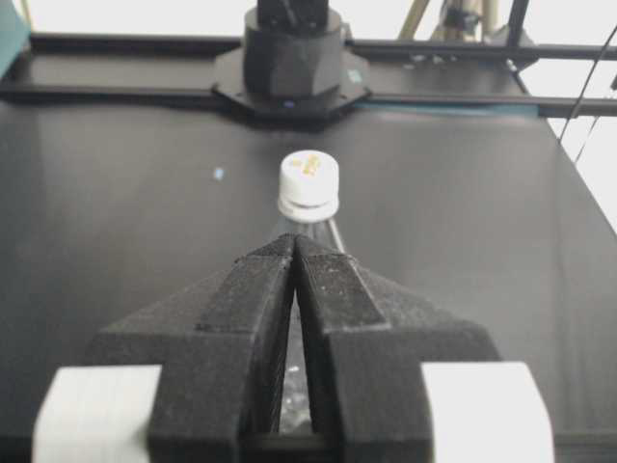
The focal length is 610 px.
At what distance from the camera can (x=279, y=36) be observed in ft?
2.01

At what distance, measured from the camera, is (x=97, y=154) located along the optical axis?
24.53 inches

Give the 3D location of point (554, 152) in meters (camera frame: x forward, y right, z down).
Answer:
(0.648, 0.272, -0.079)

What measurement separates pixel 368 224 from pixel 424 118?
23.0 centimetres

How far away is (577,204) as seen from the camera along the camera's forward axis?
1.869ft

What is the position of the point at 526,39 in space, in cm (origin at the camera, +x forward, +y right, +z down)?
(81.9, 30.7, -25.3)

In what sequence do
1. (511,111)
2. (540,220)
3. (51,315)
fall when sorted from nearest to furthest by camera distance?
(51,315), (540,220), (511,111)

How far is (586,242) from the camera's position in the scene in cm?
52.2

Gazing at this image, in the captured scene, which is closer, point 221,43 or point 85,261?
point 85,261

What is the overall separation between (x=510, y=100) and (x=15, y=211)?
1.760ft

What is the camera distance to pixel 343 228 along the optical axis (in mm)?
529

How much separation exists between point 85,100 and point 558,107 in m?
0.54

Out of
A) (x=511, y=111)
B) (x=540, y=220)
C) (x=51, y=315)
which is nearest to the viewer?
(x=51, y=315)

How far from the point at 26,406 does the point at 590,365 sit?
14.46 inches

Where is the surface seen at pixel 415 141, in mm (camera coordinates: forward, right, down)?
(662, 128, -93)

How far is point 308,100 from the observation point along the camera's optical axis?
661mm

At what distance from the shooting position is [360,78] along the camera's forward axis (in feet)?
2.32

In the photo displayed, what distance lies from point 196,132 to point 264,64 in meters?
0.10

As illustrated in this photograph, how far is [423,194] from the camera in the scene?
1.891 ft

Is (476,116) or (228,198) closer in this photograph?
(228,198)

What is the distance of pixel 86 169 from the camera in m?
0.60

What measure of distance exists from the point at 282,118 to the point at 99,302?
0.31m

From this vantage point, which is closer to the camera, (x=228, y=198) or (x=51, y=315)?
(x=51, y=315)
